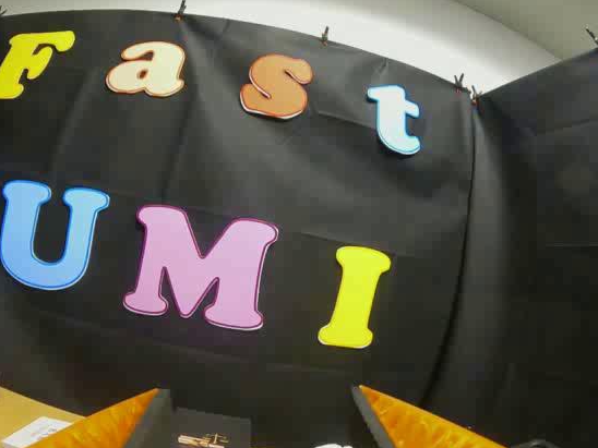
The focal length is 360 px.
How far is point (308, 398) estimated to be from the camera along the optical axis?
88.3 cm

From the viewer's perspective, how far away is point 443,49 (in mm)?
1370

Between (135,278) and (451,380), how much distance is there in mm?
1006

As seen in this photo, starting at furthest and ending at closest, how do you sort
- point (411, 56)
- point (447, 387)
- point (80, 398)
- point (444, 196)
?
point (411, 56)
point (444, 196)
point (447, 387)
point (80, 398)

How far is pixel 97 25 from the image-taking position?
95.6cm

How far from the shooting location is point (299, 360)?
2.954 feet

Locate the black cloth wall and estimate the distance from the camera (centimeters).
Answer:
[214, 166], 93.9 centimeters

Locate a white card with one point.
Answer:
[36, 432]

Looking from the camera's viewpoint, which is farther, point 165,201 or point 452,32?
point 452,32

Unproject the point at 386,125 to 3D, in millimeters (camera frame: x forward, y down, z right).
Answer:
(1125, -374, 294)

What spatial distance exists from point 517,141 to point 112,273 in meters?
1.414

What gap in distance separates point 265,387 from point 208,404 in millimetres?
164

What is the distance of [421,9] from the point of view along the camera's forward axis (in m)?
1.428

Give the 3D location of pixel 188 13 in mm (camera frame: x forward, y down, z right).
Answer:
(1088, -928, -390)

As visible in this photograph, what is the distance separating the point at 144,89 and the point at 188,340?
0.841 m

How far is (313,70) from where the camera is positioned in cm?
109.4

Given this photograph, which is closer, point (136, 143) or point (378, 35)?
point (136, 143)

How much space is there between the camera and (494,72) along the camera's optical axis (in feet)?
4.688

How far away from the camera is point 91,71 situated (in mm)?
917
